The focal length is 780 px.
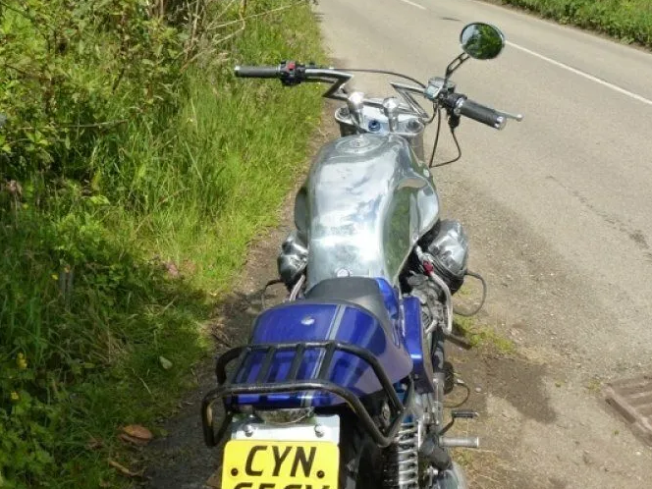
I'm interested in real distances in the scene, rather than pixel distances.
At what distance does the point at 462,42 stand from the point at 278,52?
16.2 ft

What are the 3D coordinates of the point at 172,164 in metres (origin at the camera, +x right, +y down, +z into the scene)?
(-0.96, -0.50, 4.88)

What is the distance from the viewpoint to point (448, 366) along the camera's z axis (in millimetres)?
3905

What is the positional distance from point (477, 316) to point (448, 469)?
2119mm

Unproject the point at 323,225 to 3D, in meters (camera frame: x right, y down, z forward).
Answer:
(-0.01, -0.06, 2.58)

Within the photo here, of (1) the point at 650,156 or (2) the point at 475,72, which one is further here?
(2) the point at 475,72

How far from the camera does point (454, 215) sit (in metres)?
6.06

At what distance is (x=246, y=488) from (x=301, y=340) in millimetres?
361

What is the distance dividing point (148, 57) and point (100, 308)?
6.17 ft

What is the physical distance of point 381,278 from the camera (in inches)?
96.0

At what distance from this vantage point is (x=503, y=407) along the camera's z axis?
12.1 ft

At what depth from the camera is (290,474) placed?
1.68 m

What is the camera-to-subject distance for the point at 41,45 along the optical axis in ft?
13.6

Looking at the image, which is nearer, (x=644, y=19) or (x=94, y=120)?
(x=94, y=120)

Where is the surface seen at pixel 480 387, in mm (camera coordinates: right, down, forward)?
(759, 701, 3804)

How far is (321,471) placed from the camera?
168 centimetres

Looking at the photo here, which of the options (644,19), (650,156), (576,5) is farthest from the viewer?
(576,5)

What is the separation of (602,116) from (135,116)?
6.08 meters

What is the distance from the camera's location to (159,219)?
460 cm

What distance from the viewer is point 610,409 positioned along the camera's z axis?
3.74 meters

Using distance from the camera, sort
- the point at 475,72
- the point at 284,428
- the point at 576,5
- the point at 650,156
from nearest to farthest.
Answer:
the point at 284,428, the point at 650,156, the point at 475,72, the point at 576,5

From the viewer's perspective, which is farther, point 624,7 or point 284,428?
point 624,7

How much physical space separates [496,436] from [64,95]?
2.80 metres
